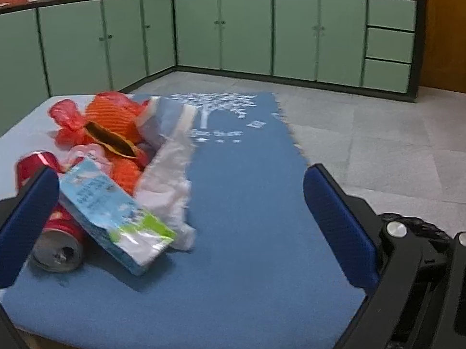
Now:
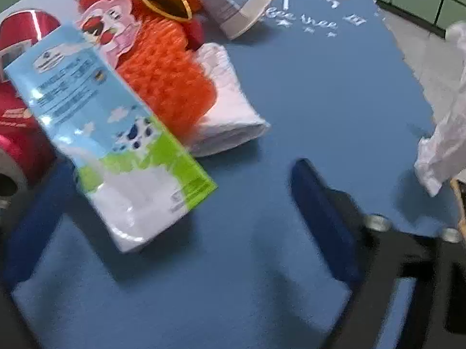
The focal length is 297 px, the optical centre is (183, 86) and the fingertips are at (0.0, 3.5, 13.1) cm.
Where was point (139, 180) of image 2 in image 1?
[139, 235]
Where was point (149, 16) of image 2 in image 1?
[114, 157]
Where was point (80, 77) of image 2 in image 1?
[98, 189]
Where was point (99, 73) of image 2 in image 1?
[110, 187]
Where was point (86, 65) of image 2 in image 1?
[101, 183]
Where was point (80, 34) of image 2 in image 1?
[93, 166]
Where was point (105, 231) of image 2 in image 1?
[123, 267]
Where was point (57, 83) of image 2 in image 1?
[86, 192]
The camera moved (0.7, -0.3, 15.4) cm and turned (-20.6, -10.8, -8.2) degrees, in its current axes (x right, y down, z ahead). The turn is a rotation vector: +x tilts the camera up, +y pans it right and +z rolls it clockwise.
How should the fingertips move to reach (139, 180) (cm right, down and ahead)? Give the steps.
In image 1: (139, 235)
Lens distortion: too large to triangulate
Depth by eye ≈ 12.1 cm
Right of the camera ≈ -1.9 cm
Down from the camera ≈ 4.0 cm
From the fingertips = (right, down, depth) − fingertips = (-1.9, 4.0, 12.1) − (0.0, 3.5, 13.1) = (-1.9, 0.5, -1.0) cm
Would the fingertips close on that exact spot? yes
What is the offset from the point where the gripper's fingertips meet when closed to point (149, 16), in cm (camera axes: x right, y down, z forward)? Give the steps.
In image 1: (114, 157)
Lens distortion: too large to triangulate
Depth by eye ≈ 20.3 cm
Right of the camera = (x − centre x) × depth ÷ focal length = (149 − 183) × 20.3 ÷ 297 = -2.3 cm
Down from the camera = (y − centre y) × depth ÷ focal length = (16 − 86) × 20.3 ÷ 297 = -4.8 cm
From the fingertips = (right, down, depth) − fingertips = (-2.3, -4.8, 20.3) − (0.0, 3.5, 13.1) = (-2.3, -8.3, 7.2) cm
Would the fingertips close on that exact spot? no
